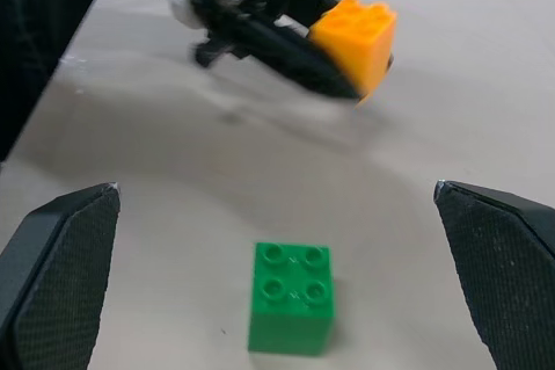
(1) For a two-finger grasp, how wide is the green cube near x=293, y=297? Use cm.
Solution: 3.1
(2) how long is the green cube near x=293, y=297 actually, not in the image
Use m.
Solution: 0.048
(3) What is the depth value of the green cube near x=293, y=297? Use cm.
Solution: 17.2
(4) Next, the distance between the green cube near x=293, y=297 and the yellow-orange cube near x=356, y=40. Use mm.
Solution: 132
